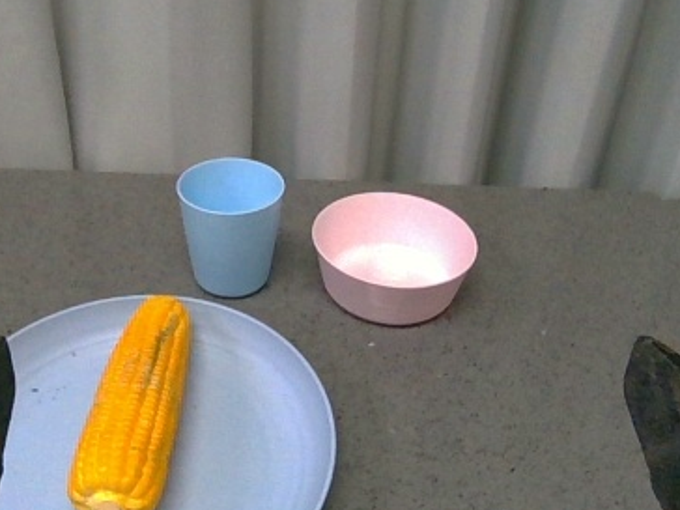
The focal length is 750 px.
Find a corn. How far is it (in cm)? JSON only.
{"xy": [124, 449], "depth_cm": 37.2}
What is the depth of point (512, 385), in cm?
48.1
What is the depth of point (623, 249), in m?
0.620
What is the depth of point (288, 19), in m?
0.660
